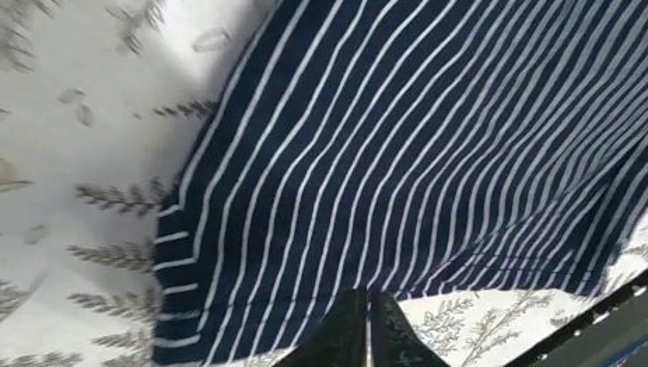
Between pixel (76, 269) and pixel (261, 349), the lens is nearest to pixel (76, 269).
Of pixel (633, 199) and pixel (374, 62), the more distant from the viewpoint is pixel (633, 199).
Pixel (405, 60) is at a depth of 7 inches.
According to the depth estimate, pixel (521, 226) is 9 inches from the camera.
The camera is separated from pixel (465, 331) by 11 inches.
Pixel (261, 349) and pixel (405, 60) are 4 inches apart.
